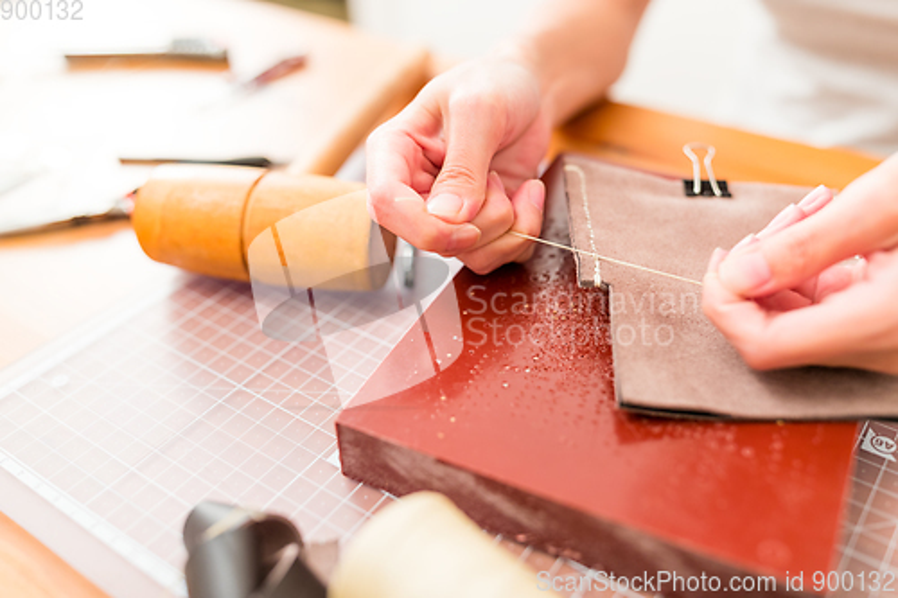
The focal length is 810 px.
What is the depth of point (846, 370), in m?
0.220
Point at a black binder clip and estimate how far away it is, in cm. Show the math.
Position in the image: (697, 175)
Opposite edges: (692, 144), (712, 196)
Apparent span = √((712 - 692)² + (196 - 144)²) = 56 px
True span ≈ 2.0 cm
Depth = focal length × true span / apparent span = 810 × 2.0 / 56 = 28.9 cm
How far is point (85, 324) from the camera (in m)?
0.286
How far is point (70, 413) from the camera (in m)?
0.256
